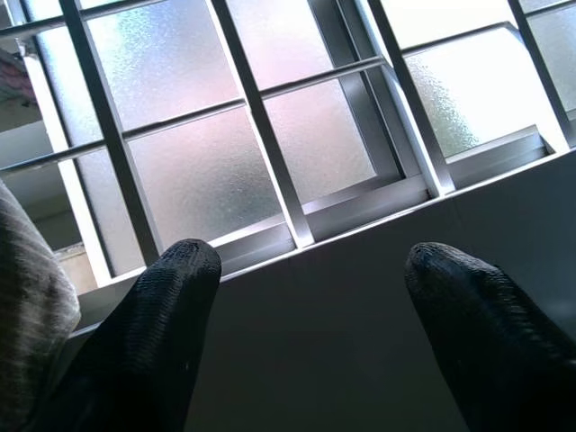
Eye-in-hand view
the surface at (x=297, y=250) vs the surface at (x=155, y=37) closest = The surface at (x=297, y=250)
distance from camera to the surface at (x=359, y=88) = 0.532 m
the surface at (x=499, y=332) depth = 0.064 m
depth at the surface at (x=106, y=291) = 0.415 m
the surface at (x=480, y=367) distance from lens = 0.071 m
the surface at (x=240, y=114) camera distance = 0.518 m
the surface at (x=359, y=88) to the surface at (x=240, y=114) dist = 0.176 m
